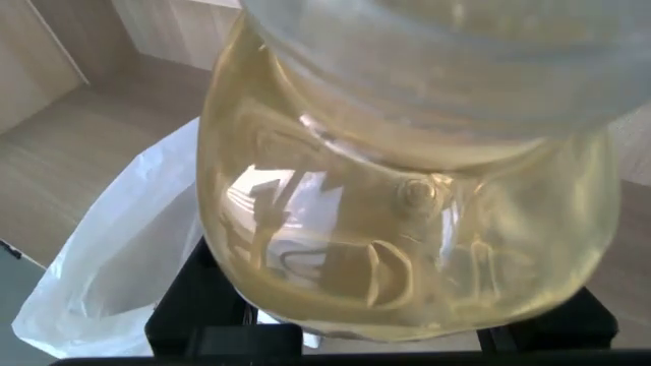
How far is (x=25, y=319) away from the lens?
1.009ft

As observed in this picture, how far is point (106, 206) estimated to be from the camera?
0.40 m

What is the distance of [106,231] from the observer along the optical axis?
39.0cm

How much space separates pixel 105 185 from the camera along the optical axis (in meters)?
0.49

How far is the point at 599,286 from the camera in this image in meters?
0.36

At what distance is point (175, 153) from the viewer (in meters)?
0.42

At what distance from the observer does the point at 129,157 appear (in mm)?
530

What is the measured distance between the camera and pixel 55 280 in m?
0.34
